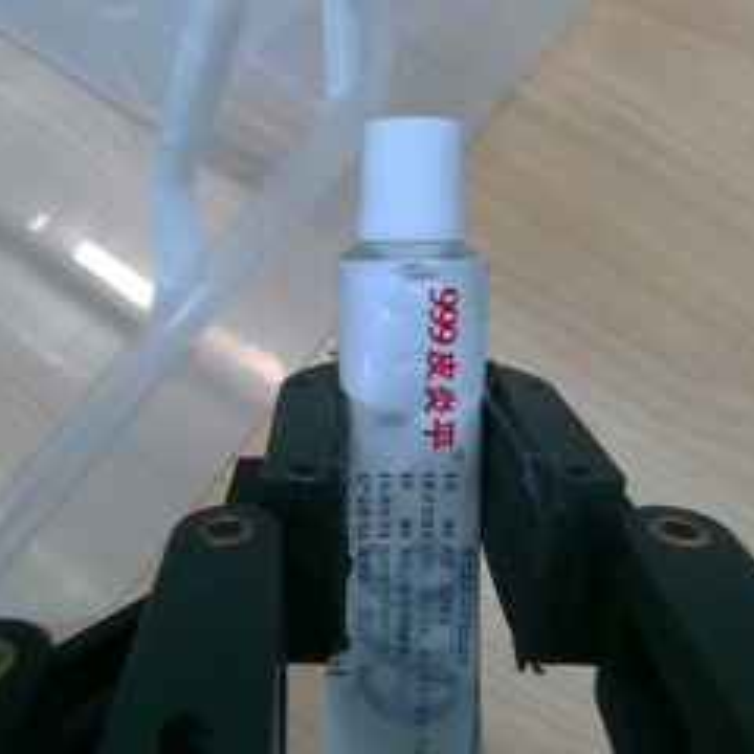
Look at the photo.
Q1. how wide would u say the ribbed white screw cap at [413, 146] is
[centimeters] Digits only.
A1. 1.3

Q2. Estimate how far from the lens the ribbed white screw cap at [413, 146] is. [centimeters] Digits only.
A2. 9.1

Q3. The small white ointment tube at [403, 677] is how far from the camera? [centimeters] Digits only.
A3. 9.3

